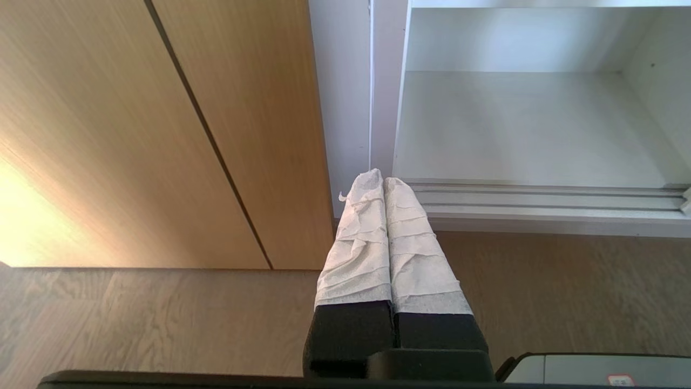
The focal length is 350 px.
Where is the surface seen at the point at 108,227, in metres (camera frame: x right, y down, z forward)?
(-0.492, 0.058, 0.721)

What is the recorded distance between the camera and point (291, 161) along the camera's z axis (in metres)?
0.554

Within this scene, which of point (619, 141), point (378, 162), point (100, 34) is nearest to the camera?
point (100, 34)

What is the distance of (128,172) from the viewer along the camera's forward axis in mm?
582

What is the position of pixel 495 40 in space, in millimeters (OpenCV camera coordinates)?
(480, -506, 1113)

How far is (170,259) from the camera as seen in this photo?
0.826 metres

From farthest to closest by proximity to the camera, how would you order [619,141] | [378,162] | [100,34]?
[619,141]
[378,162]
[100,34]

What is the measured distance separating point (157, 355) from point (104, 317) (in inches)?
7.02

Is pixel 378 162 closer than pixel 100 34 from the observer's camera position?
No

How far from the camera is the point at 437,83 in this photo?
45.95 inches

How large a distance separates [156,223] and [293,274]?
32.9 cm

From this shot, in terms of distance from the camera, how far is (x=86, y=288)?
0.876m

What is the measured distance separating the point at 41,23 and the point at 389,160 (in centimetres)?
54.8

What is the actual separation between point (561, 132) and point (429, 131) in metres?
0.383

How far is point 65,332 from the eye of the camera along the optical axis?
0.816 m

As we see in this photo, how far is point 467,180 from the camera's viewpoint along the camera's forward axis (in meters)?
0.925

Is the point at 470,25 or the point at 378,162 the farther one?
the point at 470,25

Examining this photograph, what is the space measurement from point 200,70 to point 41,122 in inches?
10.85

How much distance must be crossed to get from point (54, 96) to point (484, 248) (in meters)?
0.891

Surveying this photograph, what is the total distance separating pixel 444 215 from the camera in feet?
2.890

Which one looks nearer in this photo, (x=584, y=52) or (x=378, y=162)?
(x=378, y=162)

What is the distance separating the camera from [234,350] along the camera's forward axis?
77.0 cm

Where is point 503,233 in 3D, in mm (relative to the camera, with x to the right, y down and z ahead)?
(413, 90, 912)
